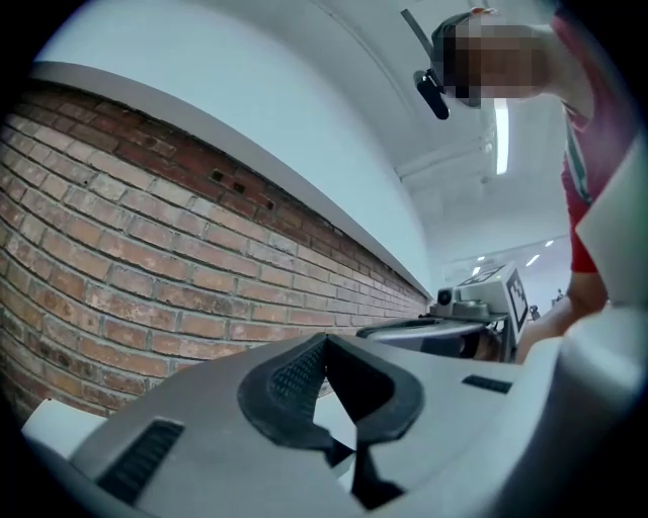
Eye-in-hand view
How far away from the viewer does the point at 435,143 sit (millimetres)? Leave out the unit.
1560
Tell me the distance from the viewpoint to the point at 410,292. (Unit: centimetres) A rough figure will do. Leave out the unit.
167
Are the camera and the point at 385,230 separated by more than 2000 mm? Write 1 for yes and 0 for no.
0
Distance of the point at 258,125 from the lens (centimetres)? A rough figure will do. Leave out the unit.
34
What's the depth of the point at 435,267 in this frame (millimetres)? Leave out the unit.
2584
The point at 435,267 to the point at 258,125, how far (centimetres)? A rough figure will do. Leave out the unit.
330
